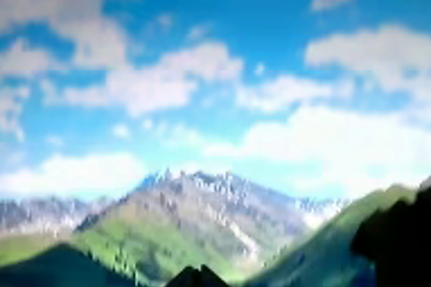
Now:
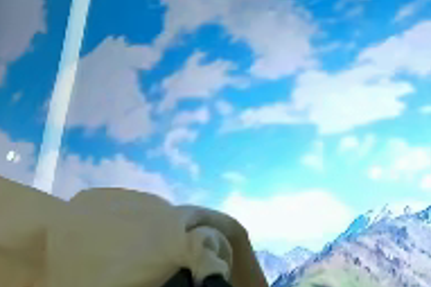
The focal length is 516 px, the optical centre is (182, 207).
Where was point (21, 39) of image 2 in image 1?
out of view
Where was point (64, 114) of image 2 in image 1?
out of view
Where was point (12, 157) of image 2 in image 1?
out of view
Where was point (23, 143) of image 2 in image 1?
out of view
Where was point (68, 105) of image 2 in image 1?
out of view
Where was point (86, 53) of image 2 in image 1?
out of view
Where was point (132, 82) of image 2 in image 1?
out of view
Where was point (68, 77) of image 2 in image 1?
out of view
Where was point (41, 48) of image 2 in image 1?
out of view
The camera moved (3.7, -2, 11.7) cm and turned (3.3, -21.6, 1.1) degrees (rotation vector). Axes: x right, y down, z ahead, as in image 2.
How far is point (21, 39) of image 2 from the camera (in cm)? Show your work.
In image 1: out of view, so can't triangulate
Depth by eye ≈ 81.7 cm
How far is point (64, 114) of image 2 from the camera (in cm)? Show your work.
In image 1: out of view, so can't triangulate
Depth by eye ≈ 70.9 cm
